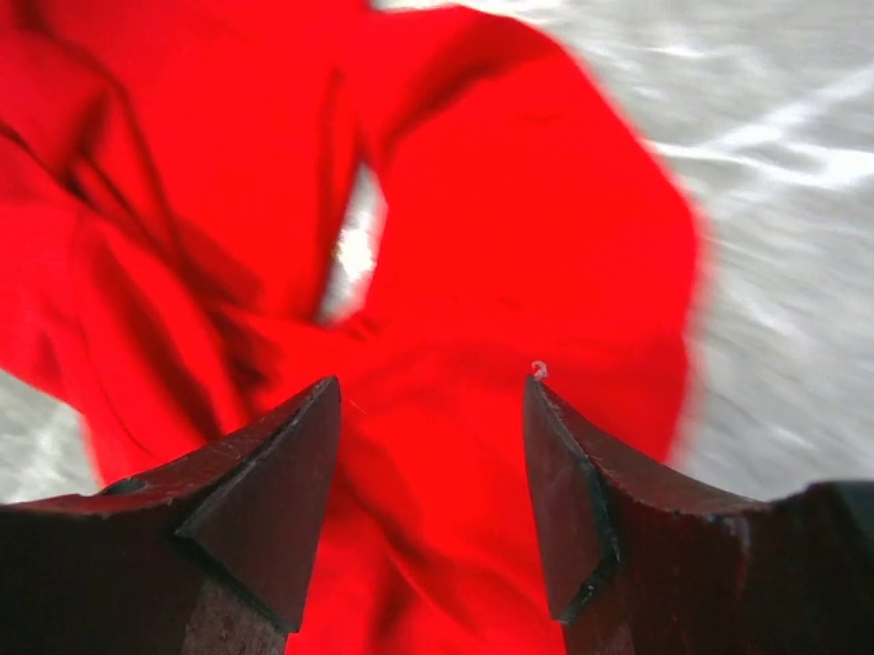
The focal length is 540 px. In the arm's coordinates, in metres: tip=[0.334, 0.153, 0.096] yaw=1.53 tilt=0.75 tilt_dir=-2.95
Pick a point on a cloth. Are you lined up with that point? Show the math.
Cloth: at (186, 139)
Spot straight below the gripper: (475, 344)
Gap right in the picture: about -0.133 m
Gap up in the picture: about 0.088 m
Picture right, in the arm's axes = (cos(yaw), sin(yaw)) = (cos(1.53), sin(1.53)) = (0.041, 0.999)
Picture up, in the arm's axes = (-sin(yaw), cos(yaw)) = (-0.999, 0.041)
Move = gap right * picture right + gap up * picture up = -0.133 * (0.041, 0.999) + 0.088 * (-0.999, 0.041) = (-0.093, -0.129) m
New position = tip + move = (0.334, 0.153) + (-0.093, -0.129) = (0.241, 0.024) m
Length of the move = sqrt((-0.093)^2 + (-0.129)^2) = 0.159 m
Lined up (within 0.02 m)? 0.159 >= 0.02, so no
